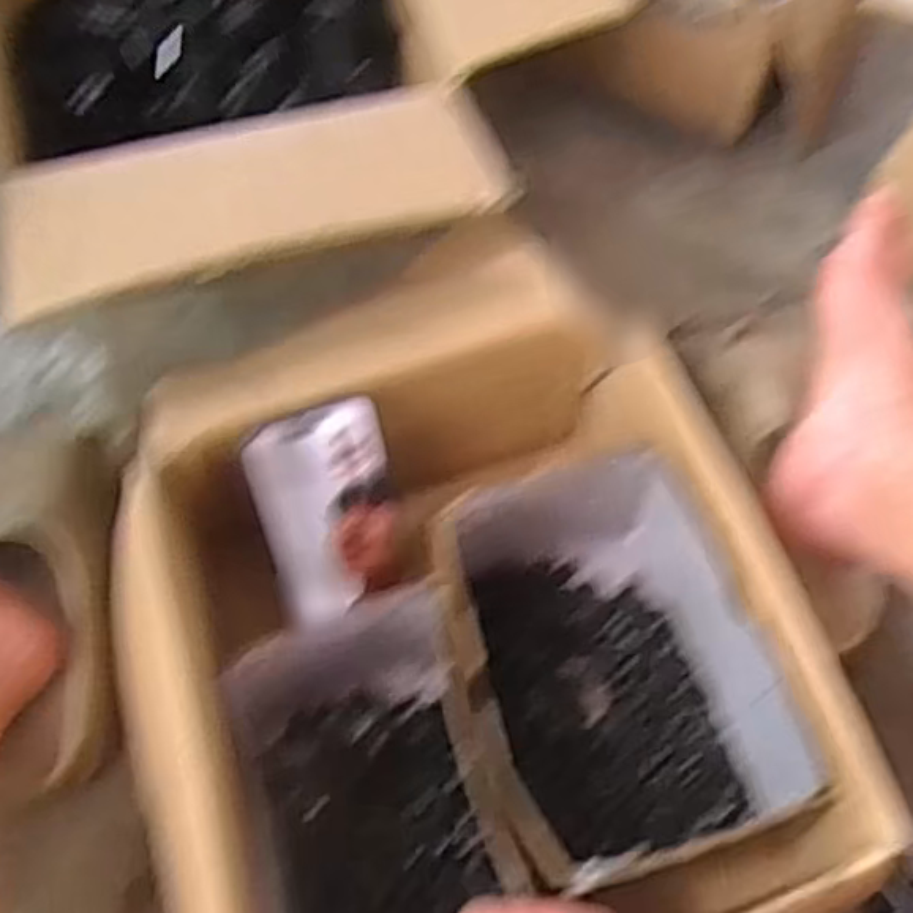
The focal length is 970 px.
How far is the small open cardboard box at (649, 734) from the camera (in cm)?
53.6
